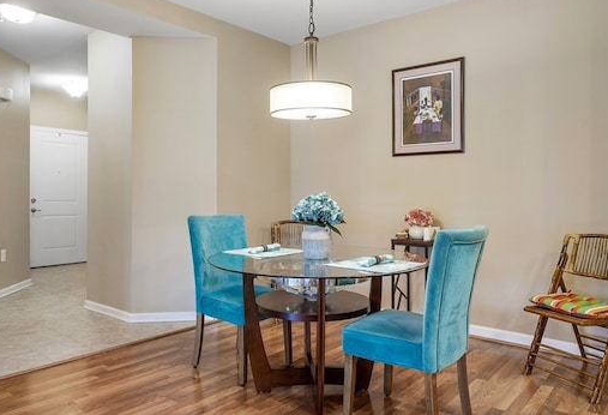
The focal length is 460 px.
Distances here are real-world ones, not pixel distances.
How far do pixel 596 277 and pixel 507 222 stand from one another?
692 mm

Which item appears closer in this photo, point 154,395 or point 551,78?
point 154,395

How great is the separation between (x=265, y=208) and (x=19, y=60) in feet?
11.0

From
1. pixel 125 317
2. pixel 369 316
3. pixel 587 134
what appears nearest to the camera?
pixel 369 316

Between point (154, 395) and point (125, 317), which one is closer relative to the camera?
point (154, 395)

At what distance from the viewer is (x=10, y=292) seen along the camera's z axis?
4.91m

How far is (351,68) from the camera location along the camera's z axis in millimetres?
4217

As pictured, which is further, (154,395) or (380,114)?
(380,114)

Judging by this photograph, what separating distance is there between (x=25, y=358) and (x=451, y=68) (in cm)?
371

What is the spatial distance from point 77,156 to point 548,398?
6990 mm

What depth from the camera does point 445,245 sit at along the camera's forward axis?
6.09 feet

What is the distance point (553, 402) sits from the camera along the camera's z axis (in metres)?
2.46

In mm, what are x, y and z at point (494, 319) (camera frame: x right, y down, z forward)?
(1440, 847, 3538)

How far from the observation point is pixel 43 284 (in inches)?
213

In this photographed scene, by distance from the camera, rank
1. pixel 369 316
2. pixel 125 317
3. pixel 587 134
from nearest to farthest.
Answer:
pixel 369 316
pixel 587 134
pixel 125 317

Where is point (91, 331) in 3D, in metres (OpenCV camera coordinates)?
(-1.68, 0.98, 3.60)

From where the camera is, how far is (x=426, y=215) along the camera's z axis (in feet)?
11.8

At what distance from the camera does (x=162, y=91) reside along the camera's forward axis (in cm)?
389

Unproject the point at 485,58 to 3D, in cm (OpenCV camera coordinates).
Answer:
(137, -113, 349)

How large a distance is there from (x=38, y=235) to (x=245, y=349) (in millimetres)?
5445

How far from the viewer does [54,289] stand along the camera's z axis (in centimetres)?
516

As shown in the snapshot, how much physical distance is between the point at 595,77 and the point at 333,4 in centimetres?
193

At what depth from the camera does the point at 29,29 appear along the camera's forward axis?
421cm
